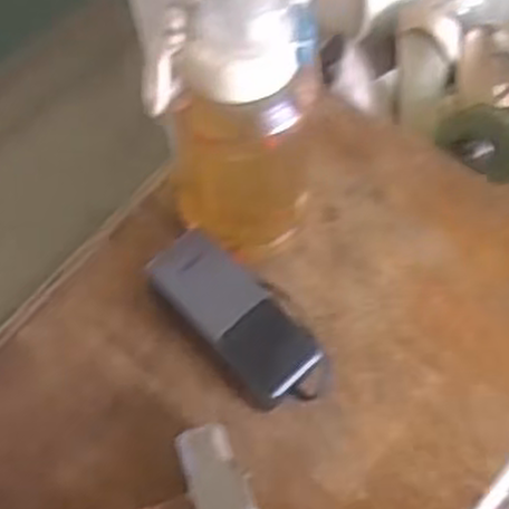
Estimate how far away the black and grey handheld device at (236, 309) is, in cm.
60.8
